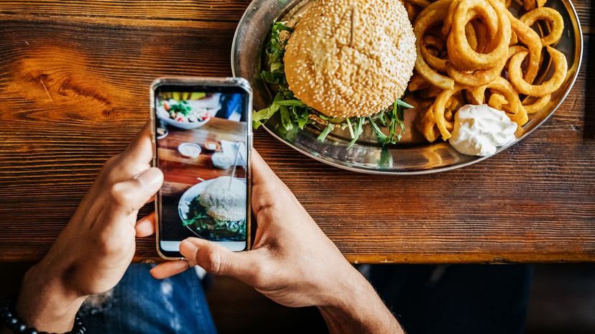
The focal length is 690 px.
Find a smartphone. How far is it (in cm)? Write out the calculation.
Pixel: (202, 160)
Opposite edges: (200, 78), (203, 238)
Apparent size = sqrt((203 - 200)^2 + (238 - 78)^2) = 160 px
True size: about 13.6 cm
Distance = focal length * true size / apparent size = 690 * 13.6 / 160 = 58.6 cm
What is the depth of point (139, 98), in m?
0.69
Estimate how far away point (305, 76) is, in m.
0.60
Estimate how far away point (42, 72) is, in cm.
68.5
